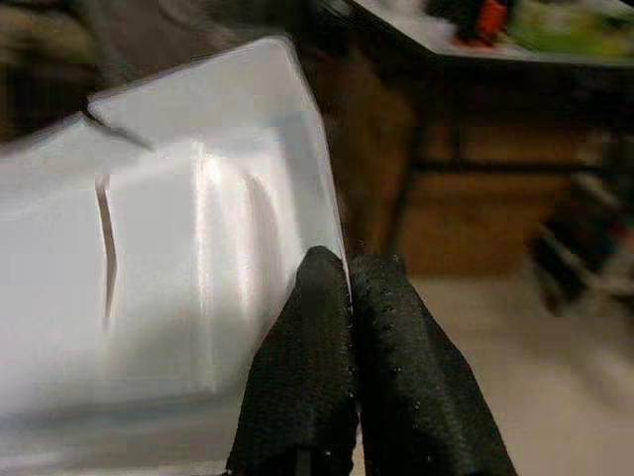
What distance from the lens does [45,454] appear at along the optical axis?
92 millimetres

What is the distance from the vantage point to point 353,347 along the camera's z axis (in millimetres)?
63

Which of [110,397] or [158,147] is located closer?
[110,397]

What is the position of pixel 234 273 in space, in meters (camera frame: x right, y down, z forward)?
(-0.021, 0.010, 0.100)

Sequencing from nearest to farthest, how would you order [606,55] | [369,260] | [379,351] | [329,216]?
[379,351] → [369,260] → [329,216] → [606,55]

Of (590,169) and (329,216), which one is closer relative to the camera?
(329,216)

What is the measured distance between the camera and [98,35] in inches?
33.33

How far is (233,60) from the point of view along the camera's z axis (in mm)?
118

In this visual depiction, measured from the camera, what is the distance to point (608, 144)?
0.918 m

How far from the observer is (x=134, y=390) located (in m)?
0.091

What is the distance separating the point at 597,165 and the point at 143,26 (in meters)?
1.076

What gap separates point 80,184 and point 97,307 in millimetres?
44

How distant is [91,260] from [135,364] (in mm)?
34

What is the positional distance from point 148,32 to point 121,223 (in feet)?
3.292

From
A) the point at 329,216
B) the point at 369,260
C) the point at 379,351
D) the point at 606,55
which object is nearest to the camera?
the point at 379,351

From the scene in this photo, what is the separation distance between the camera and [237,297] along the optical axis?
9.7 cm

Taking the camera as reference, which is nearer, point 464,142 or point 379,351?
point 379,351

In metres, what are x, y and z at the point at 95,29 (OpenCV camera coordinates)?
(-0.470, -0.435, 0.842)

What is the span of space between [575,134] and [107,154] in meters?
1.073

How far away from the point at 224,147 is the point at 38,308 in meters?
0.068

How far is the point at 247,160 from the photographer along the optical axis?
122mm

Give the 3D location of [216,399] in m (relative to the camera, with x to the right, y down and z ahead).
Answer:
(-0.022, 0.037, 0.088)

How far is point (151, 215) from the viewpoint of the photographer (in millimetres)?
113
